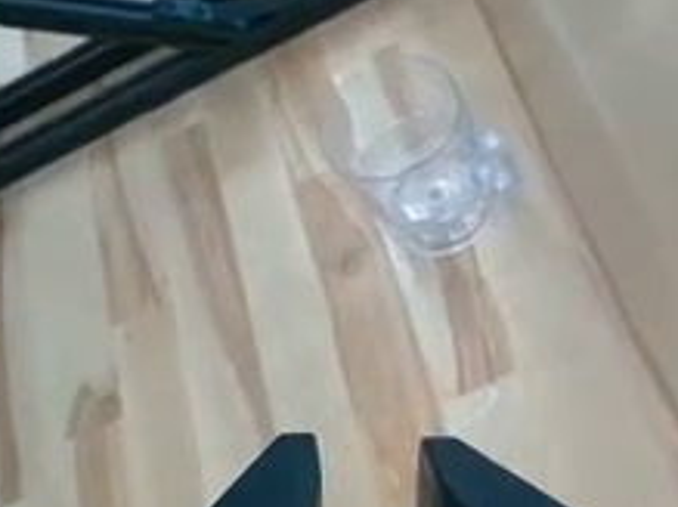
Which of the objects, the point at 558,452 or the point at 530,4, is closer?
the point at 558,452

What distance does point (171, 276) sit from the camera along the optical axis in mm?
605

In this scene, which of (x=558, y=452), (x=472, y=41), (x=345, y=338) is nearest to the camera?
(x=558, y=452)

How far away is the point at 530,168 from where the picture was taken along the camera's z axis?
1.785 ft

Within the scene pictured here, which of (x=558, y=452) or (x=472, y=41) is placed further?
(x=472, y=41)

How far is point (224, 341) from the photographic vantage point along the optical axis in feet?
1.864

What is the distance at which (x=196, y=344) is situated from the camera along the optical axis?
57.5cm

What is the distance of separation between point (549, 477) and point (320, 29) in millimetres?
329

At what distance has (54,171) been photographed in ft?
2.256

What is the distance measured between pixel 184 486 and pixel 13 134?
30.5cm

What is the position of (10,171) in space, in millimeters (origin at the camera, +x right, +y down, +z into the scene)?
(-228, -56, 694)

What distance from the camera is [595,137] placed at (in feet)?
1.766

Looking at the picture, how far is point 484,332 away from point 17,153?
36.2 cm

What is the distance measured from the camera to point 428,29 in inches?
24.33

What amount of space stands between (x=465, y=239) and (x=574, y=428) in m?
0.120

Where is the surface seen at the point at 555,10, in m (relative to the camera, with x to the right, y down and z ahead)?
(0.123, -0.138, 0.587)

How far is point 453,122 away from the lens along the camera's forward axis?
1.898ft

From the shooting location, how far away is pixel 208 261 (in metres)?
0.600

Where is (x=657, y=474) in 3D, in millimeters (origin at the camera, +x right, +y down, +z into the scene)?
(140, 98, 445)

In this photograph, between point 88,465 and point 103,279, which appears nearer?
point 88,465

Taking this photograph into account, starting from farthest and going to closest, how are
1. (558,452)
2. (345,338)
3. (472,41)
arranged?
(472,41) → (345,338) → (558,452)

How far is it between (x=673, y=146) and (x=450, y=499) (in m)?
0.459

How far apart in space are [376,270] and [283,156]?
0.108 m
